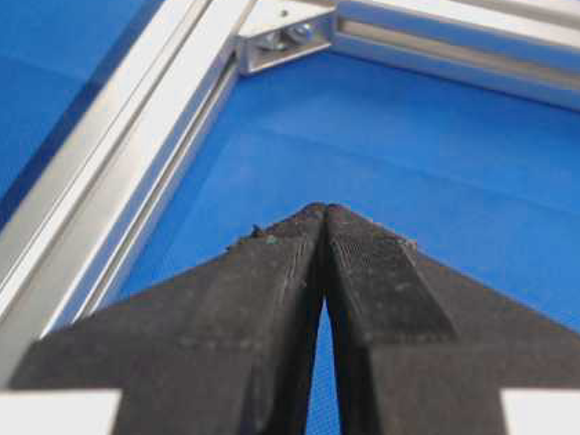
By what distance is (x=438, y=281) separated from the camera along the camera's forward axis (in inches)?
3.96

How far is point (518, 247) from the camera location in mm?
283

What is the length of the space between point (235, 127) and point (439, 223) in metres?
0.080

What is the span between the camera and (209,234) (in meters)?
0.280

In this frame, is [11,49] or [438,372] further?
[11,49]

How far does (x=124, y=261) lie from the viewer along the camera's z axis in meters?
0.256

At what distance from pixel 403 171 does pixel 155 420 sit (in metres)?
0.242

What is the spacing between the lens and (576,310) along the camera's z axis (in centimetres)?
26.9

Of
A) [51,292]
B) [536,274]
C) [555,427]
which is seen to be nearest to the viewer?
[555,427]

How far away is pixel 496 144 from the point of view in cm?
31.2

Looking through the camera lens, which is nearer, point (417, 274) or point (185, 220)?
point (417, 274)

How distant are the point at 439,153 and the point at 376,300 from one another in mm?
223

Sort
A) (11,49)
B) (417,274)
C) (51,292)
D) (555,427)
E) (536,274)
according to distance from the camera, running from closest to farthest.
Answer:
(555,427)
(417,274)
(51,292)
(536,274)
(11,49)

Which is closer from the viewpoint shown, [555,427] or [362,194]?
[555,427]

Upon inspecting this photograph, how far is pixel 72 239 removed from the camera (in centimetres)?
24.1

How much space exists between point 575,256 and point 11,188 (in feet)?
0.606

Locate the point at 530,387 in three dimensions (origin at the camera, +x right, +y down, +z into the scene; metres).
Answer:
(0.019, 0.013, 0.069)

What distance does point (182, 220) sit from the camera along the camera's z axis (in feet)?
0.927

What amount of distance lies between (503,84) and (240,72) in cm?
9.7

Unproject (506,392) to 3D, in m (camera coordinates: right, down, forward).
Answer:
(0.017, 0.014, 0.069)

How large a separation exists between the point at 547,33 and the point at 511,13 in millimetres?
17

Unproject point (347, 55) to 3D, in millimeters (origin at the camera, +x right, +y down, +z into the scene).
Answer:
(22, -62, 337)

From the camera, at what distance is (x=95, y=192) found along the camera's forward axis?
0.834ft
